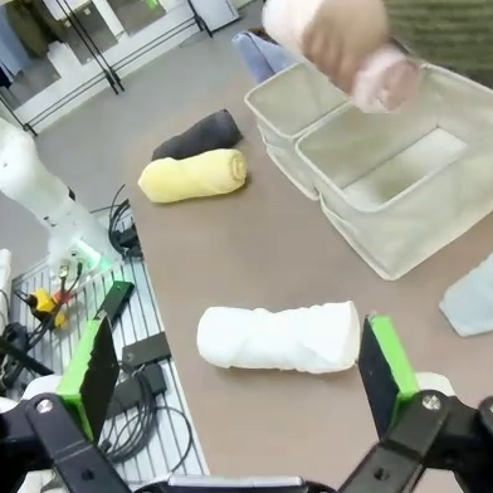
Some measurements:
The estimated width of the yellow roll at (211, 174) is 3 inches.
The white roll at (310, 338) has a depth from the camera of 20 inches.
